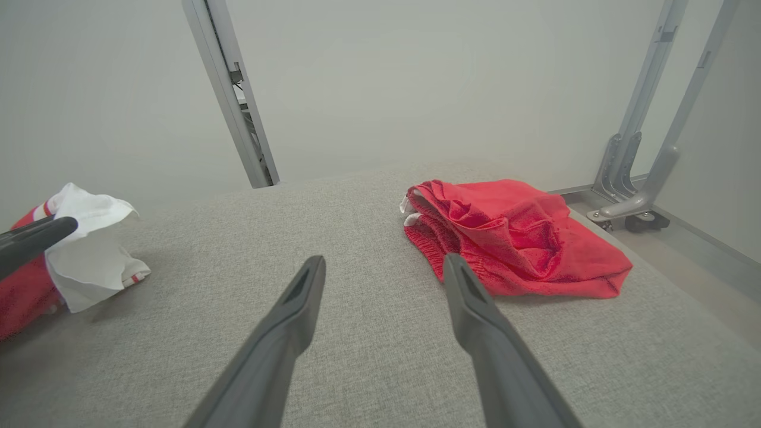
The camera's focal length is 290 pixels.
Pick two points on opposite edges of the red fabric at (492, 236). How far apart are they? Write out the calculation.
Real size ≈ 16.0 cm
Edge pixels: (406, 234), (605, 240)
Size in pixels = √((605 − 406)² + (240 − 234)²) = 199 px
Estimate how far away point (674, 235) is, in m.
0.77
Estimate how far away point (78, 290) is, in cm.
19.8
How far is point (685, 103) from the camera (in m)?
0.65
